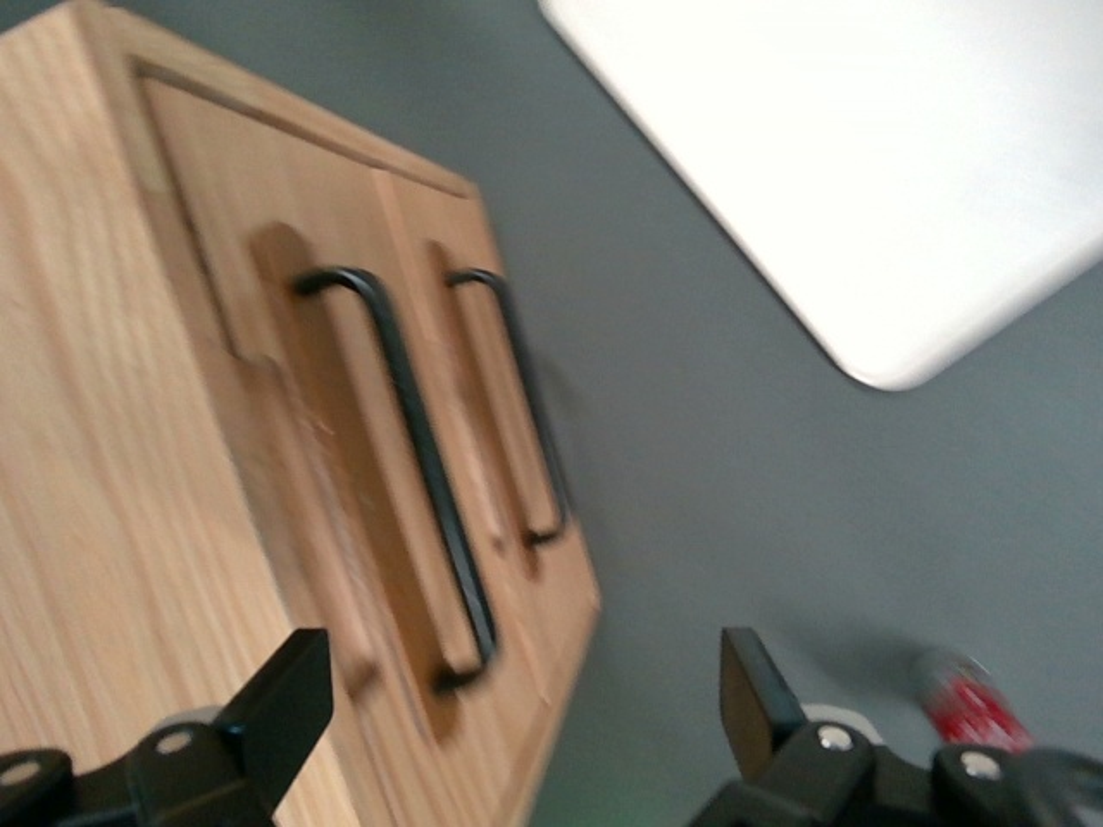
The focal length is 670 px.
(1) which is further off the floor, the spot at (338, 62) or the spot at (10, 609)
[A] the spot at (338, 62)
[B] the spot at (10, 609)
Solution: B
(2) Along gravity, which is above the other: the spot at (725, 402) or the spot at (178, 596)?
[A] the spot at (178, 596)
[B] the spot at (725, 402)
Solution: A
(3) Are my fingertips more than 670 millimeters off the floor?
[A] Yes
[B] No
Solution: B
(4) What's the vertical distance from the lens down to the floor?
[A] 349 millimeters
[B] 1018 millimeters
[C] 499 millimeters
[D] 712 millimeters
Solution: C
